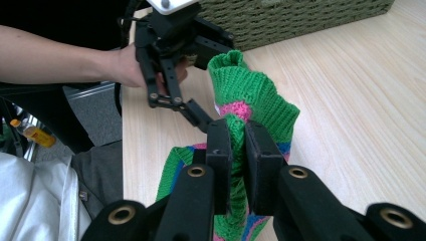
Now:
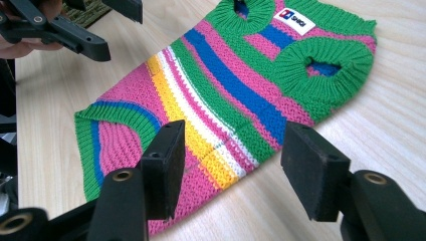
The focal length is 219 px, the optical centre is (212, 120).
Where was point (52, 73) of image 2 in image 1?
hidden
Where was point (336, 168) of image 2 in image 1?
on the gripper
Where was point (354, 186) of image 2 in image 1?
on the gripper
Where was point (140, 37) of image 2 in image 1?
hidden
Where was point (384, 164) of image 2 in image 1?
out of view
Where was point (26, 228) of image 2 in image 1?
on the gripper
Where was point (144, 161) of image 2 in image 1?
on the gripper
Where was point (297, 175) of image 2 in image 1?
on the gripper
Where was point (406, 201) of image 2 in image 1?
on the gripper
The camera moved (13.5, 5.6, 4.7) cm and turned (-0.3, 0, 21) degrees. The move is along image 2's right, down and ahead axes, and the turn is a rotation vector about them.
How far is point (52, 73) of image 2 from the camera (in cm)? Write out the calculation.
Same point in image 1: hidden, so can't triangulate
Depth by eye ≈ 31.5 cm
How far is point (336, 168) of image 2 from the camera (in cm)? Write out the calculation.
Same point in image 1: it moves with the camera, so can't triangulate
Depth by eye ≈ 6.9 cm
